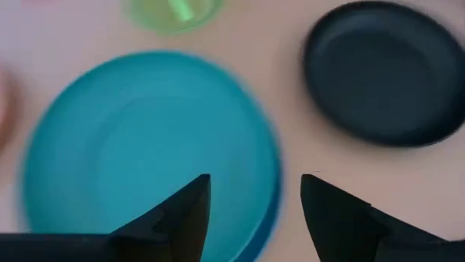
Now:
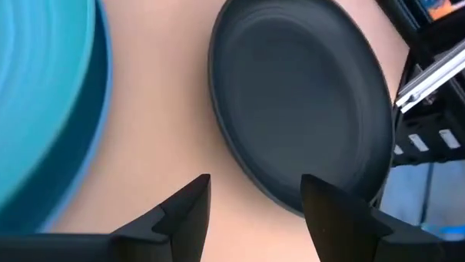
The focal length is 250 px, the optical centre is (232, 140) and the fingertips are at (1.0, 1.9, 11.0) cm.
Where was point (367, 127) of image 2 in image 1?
[442, 69]
